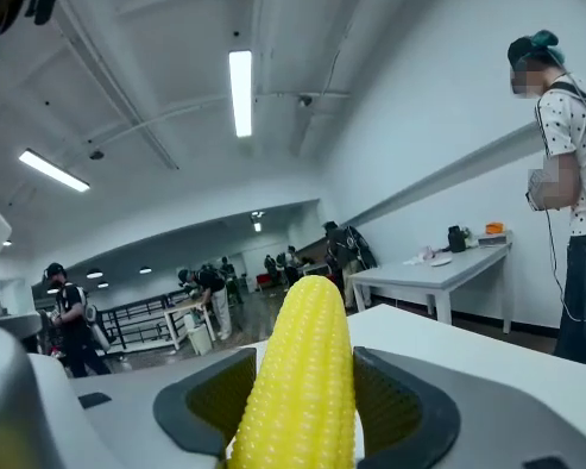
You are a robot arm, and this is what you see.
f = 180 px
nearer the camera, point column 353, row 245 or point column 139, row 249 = Point column 353, row 245
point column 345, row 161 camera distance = 2.76 m
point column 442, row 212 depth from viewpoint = 1.45 m
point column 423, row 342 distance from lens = 0.32 m
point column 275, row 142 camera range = 3.31 m
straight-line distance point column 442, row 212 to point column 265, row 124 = 2.81 m
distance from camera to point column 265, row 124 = 2.79 m
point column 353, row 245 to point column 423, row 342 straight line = 2.22 m
